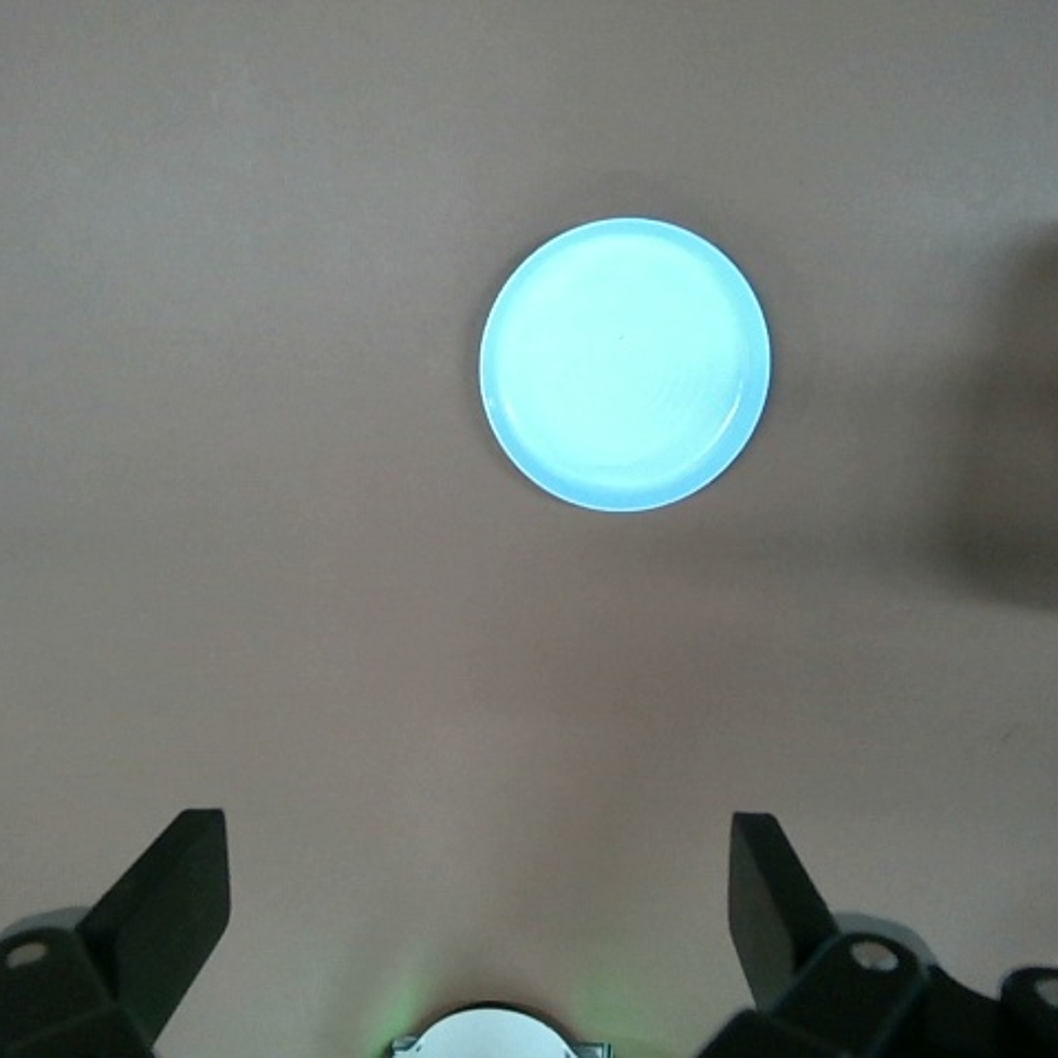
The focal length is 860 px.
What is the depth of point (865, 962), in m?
0.103
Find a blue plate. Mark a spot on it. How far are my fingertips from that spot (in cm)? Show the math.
Where the fingertips would meet: pixel (477, 861), depth ≈ 16.4 cm
Blue plate: pixel (624, 347), depth ≈ 55.4 cm
Ahead = object depth - fingertip depth = 55.4 - 16.4 = 39.0 cm
Right of the fingertips ≈ 7.1 cm
Down from the fingertips ≈ -18.6 cm
Straight-line distance = √(ahead² + right² + down²) = √(39.0² + 7.1² + (-18.6)²) = 43.8 cm
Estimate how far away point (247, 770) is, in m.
0.661
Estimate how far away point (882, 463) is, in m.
0.572
